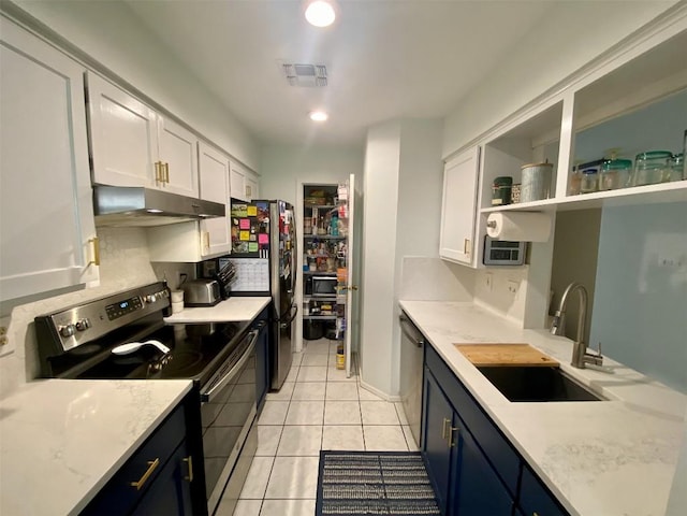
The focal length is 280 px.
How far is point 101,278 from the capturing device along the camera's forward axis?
1.43 m

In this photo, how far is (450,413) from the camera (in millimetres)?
1329

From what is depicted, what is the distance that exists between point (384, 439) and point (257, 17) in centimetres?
262

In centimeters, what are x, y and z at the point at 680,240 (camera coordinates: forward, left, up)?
(143, -174, 9)

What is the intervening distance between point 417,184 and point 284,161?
1.66 meters

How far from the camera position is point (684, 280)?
1448mm

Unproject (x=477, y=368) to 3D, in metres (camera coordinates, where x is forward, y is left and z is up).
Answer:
(1.32, -0.63, -0.52)

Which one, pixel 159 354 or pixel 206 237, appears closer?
pixel 159 354

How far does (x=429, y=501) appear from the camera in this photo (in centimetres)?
158

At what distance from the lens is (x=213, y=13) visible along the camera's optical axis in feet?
4.00

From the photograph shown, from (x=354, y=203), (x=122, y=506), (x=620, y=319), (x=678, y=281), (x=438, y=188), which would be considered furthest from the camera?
(x=354, y=203)

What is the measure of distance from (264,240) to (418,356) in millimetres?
1535

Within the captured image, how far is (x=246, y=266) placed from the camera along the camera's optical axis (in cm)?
244

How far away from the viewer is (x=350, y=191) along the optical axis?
2.52 m

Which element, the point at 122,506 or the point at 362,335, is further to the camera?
the point at 362,335

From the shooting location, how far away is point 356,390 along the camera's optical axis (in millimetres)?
2645

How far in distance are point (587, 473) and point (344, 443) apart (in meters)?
1.63

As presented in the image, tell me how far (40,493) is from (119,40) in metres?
1.54

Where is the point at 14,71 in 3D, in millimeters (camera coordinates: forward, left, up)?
(795, 943, 534)

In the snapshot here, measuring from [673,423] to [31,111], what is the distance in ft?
7.26

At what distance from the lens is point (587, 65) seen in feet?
3.23

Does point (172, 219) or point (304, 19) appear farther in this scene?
point (172, 219)

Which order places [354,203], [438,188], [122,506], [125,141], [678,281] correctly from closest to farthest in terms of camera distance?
[122,506]
[125,141]
[678,281]
[438,188]
[354,203]
